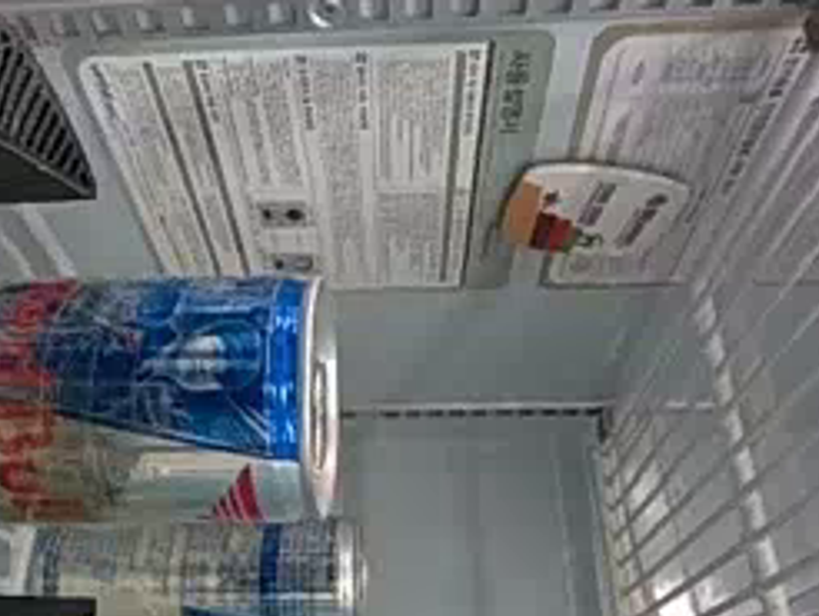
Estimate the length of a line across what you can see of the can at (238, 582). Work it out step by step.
Real span: about 12.9 cm
Endpoints: (31, 582), (364, 582)
Span in pixels = 364 - 31 = 333 px
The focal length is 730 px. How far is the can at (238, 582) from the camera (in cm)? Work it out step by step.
Distance from the camera = focal length * real span / span in pixels = 730 * 12.9 / 333 = 28.3 cm
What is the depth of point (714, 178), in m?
0.282
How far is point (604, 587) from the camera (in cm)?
43.3
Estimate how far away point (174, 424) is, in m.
0.132
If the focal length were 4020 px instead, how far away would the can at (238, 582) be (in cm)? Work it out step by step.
Distance from the camera = focal length * real span / span in pixels = 4020 * 12.9 / 333 = 155.7 cm
